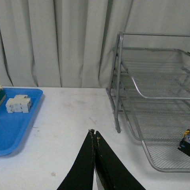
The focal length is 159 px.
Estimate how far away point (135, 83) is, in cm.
35.2
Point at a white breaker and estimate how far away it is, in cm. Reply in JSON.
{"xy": [18, 104], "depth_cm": 54.3}
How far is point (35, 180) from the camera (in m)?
0.343
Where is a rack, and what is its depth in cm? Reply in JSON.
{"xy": [120, 82], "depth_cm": 48.1}
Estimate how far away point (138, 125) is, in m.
0.335
